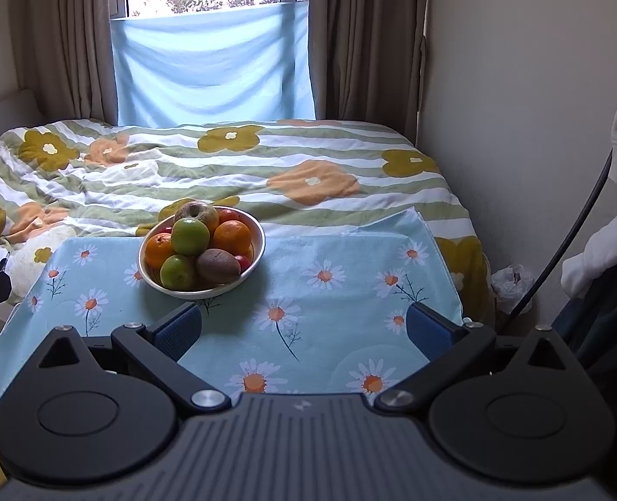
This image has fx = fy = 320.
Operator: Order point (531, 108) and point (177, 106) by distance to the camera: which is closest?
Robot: point (531, 108)
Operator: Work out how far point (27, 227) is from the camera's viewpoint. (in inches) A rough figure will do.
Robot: 31 inches
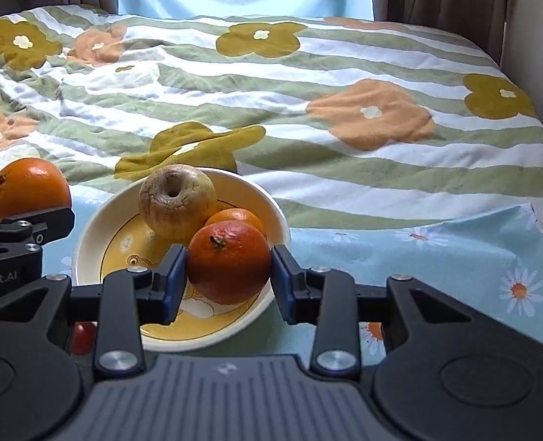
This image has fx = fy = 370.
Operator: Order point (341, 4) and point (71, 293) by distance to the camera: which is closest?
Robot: point (71, 293)
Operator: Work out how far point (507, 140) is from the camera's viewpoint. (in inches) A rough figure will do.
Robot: 26 inches
